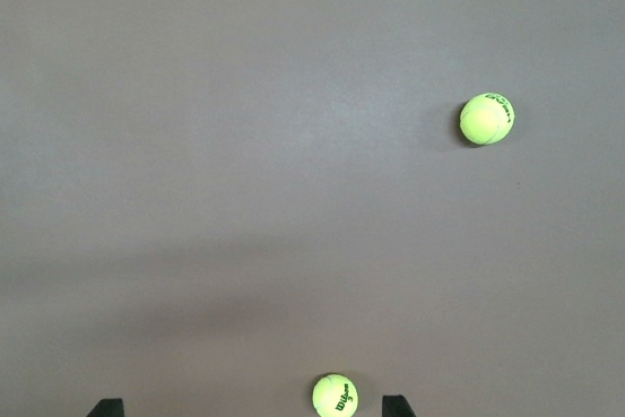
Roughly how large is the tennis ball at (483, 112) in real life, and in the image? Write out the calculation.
Real size ~ 6.5 cm
Edges: (475, 96), (497, 140)
Apparent size = sqrt((497 - 475)**2 + (140 - 96)**2) = 49 px
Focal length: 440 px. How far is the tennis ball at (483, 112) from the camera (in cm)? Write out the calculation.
Distance = focal length * real size / apparent size = 440 * 6.5 / 49 = 58.4 cm
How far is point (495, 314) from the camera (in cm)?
67.4
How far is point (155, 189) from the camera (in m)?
0.65
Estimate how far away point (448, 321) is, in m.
0.68
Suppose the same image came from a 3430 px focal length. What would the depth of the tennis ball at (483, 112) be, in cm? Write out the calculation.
Distance = focal length * real size / apparent size = 3430 * 6.5 / 49 = 455.0 cm
